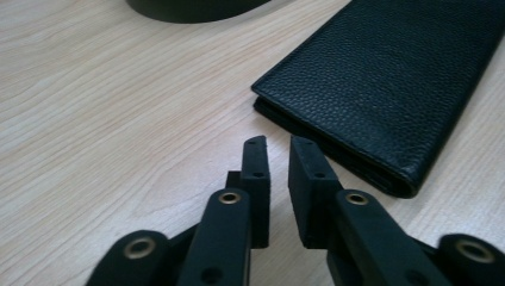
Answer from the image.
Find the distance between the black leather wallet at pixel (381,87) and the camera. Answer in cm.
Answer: Roughly 14.1 centimeters
